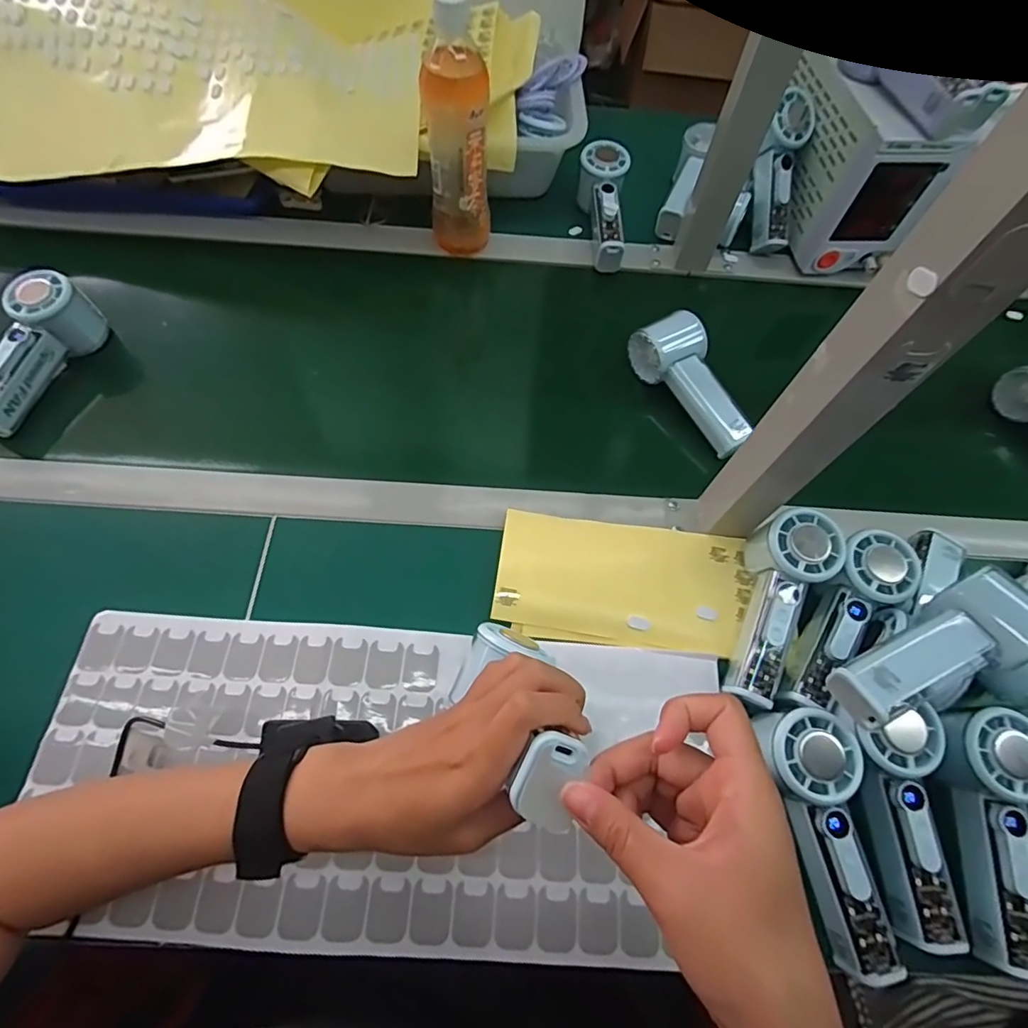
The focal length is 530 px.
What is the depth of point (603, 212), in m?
0.597
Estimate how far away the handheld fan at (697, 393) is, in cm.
51.0
